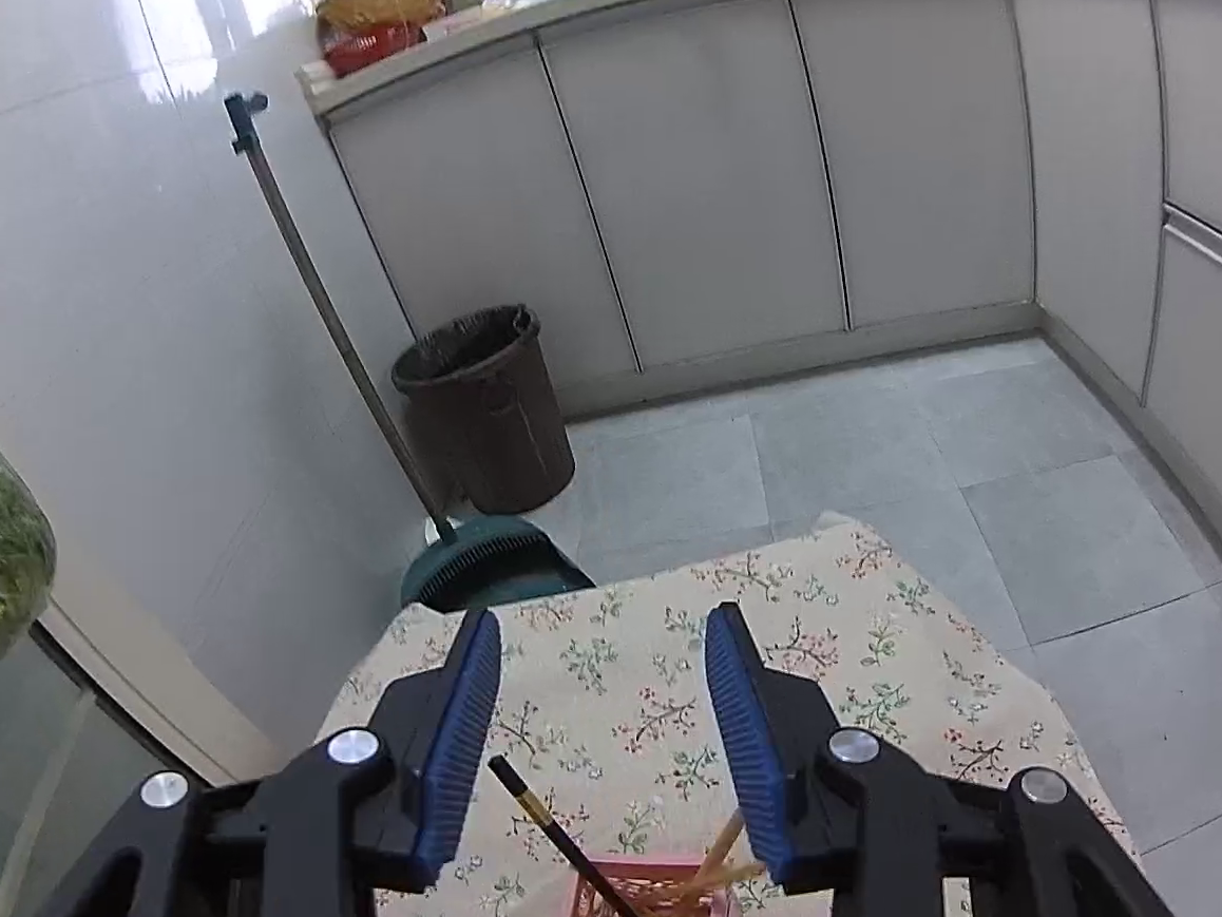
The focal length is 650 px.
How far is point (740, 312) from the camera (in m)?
1.15
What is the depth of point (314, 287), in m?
0.70
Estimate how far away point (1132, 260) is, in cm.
68.0
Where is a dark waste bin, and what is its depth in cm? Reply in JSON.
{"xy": [476, 382], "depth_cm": 96.1}
